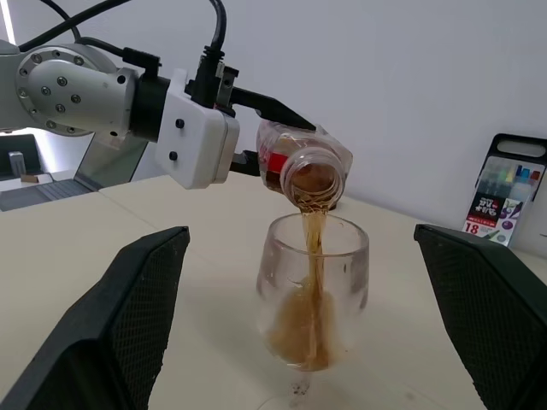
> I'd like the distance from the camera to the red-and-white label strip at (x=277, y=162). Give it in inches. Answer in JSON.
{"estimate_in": 7.9}
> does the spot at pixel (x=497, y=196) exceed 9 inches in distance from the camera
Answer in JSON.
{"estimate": true}
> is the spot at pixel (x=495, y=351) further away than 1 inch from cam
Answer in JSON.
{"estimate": true}
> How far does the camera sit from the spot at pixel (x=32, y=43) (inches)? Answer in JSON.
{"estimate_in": 8.3}
